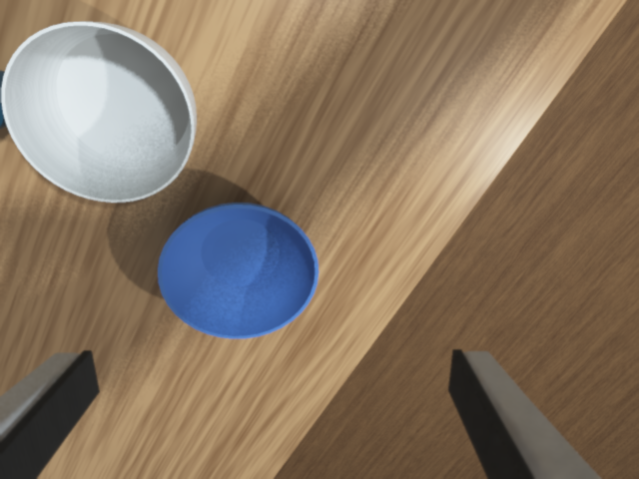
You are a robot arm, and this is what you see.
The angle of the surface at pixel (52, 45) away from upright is 8 degrees.
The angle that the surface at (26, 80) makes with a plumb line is 4 degrees.
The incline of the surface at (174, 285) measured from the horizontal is 67 degrees.
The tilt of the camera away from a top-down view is 29 degrees.
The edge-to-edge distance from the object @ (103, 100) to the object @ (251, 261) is 31mm.
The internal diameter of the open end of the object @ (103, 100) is 99mm.
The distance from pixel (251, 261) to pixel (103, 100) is 163mm.
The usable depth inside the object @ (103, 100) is 56mm.
